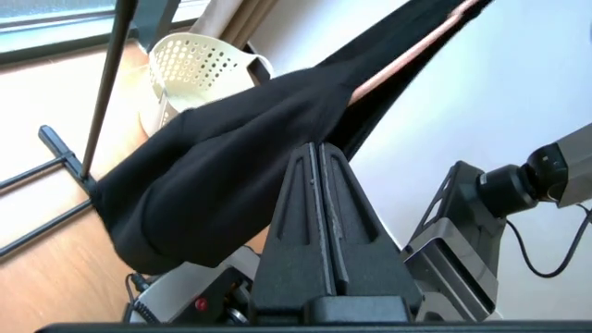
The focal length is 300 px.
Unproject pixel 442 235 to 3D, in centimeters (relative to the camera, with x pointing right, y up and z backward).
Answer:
(23.2, -10.6, -46.2)

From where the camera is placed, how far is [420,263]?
455 mm

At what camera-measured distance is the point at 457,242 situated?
1.558 ft

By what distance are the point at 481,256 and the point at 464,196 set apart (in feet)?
0.358

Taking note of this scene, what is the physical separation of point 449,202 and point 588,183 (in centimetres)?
19.5

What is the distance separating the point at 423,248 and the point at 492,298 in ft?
0.429

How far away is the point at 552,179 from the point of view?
0.479 metres

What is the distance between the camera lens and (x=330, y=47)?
1409 mm

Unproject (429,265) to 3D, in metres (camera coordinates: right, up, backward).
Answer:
(0.209, -0.151, -0.455)

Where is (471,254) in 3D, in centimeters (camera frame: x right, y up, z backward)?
(28.8, -14.2, -48.0)

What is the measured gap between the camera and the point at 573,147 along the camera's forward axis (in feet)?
1.484

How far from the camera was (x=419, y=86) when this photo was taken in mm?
1271

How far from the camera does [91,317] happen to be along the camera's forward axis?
0.848 metres

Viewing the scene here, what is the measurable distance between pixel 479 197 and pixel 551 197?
0.104 metres

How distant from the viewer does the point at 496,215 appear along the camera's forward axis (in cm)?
55.7

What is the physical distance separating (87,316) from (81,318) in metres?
0.013

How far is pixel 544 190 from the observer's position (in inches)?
19.57
